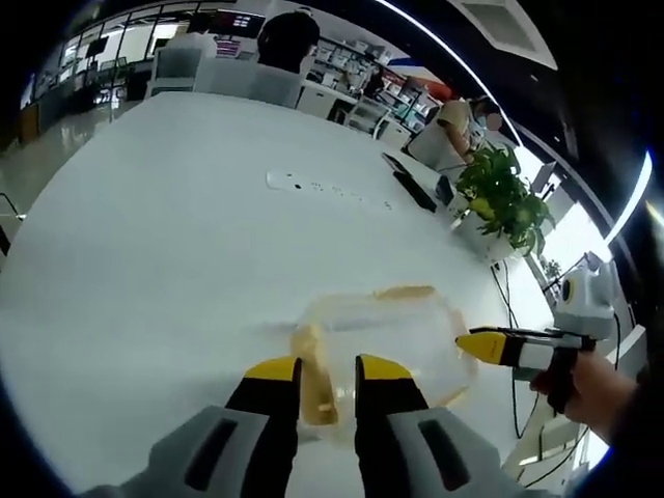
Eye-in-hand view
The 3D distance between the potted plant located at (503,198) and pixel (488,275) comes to 9.1 inches.
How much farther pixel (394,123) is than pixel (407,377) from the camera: 100.1 inches.
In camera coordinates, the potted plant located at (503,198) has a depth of 17.5 inches.
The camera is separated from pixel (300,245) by 10.6 inches.
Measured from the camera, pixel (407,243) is 15.5 inches away.
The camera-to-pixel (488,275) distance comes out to 20.8 inches.
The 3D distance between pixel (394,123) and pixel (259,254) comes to 126.9 inches.
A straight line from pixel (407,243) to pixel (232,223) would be 11.9 inches long.
